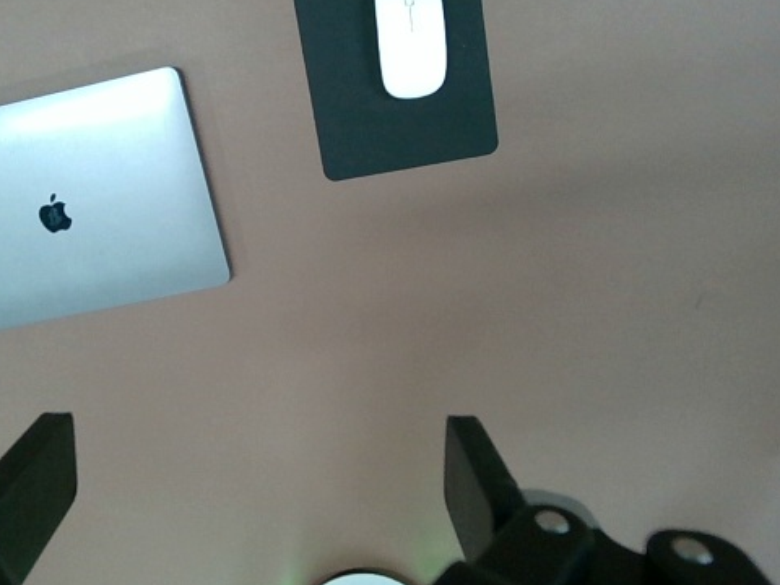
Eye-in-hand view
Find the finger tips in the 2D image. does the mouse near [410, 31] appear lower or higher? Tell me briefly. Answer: The mouse near [410, 31] is higher in the 2D image.
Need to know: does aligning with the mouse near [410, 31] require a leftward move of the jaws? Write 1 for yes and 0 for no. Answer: 0
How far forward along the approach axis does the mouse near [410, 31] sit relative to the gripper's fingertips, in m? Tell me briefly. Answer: It's 0.397 m.
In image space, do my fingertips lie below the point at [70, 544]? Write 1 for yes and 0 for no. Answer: 0.
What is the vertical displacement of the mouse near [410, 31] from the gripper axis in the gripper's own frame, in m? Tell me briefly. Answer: Go 0.182 m up.
